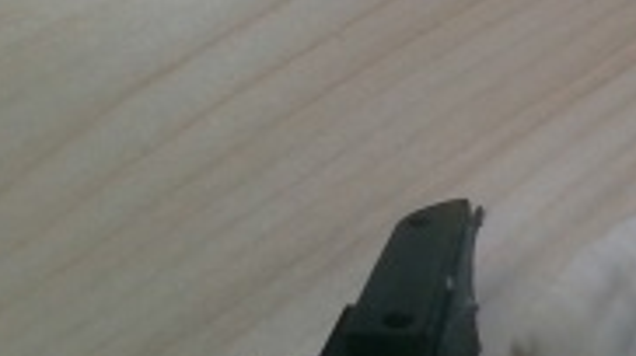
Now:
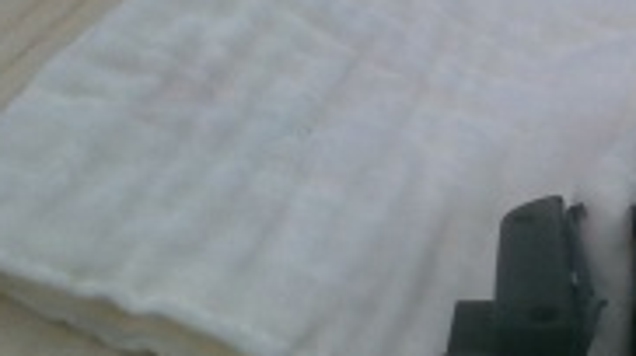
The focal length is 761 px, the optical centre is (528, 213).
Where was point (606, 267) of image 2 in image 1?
moved
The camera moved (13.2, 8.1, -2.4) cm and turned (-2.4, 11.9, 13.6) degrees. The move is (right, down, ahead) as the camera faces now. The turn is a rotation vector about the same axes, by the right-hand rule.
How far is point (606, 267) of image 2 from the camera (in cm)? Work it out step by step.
Same point in image 1: it moved, so can't triangulate
Depth ≈ 10.5 cm
